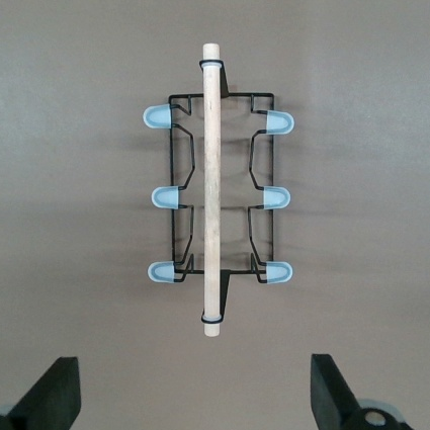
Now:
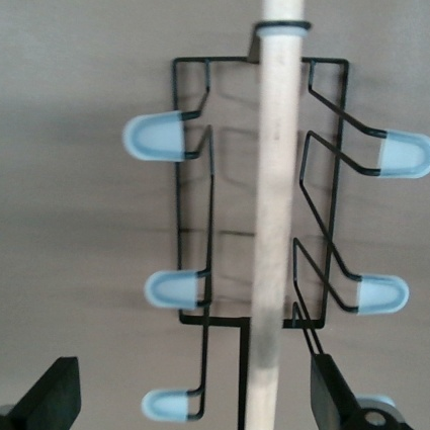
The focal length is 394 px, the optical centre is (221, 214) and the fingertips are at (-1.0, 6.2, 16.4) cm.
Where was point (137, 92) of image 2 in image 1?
[146, 117]
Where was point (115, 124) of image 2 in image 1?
[132, 138]
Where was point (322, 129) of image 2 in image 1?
[262, 136]
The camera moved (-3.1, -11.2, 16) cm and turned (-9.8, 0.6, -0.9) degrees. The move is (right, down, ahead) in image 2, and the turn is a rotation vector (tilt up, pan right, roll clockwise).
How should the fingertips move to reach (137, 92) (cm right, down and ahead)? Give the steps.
Same point in image 1: (146, 117)
Lens distortion: small
With the camera's turn undone = (146, 117) rotated by (9.8, -0.6, 0.9) degrees = (139, 40)
Parallax in y = 40 - 92 = -52 px
Pixels from centre = 40 - 214 = -174 px
Depth = (focal length * move down - pixels from centre * move ahead) / parallax = (394 * (-11.2) - (-174) * 16) / (-52) = (-4412.8 - (-2784)) / (-52) = -1628.8 / (-52) = 31.3 cm
Right of the camera ≈ -6.8 cm
Down from the camera ≈ -9.8 cm
From the fingertips = (right, down, depth) - fingertips = (-6.8, -9.8, 31.3) - (-1.0, 6.2, 16.4) = (-5.8, -16.0, 14.9) cm
Would the fingertips close on that exact spot? no
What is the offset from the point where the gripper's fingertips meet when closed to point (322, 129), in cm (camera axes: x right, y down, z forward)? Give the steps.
Same point in image 1: (262, 136)
Lens distortion: small
With the camera's turn undone = (262, 136) rotated by (9.8, -0.6, 0.9) degrees = (262, 64)
Parallax in y = 64 - 129 = -65 px
Pixels from centre = 64 - 214 = -150 px
Depth = (focal length * move down - pixels from centre * move ahead) / parallax = (394 * (-11.2) - (-150) * 16) / (-65) = (-4412.8 - (-2400)) / (-65) = -2012.8 / (-65) = 31.0 cm
Right of the camera = (x - centre x) * depth / focal length = (322 - 221) * 31.0 / 394 = 7.9 cm
Down from the camera = (y - centre y) * depth / focal length = (129 - 214) * 31.0 / 394 = -6.7 cm
From the fingertips = (right, down, depth) - fingertips = (7.9, -6.7, 31.0) - (-1.0, 6.2, 16.4) = (8.9, -12.9, 14.6) cm
Would the fingertips close on that exact spot? no
